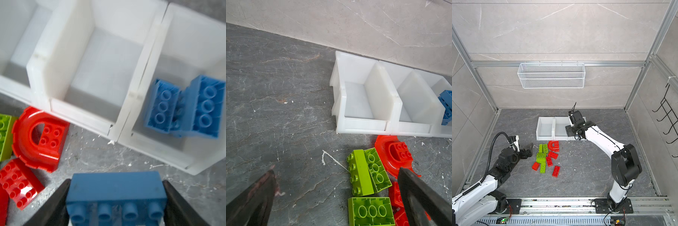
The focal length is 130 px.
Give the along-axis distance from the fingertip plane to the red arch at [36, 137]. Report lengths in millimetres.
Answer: It's 109 mm.
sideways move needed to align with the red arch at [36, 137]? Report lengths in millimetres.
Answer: From here, 131 mm to the left.
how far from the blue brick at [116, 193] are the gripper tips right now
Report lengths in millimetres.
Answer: 20 mm from the fingertips.
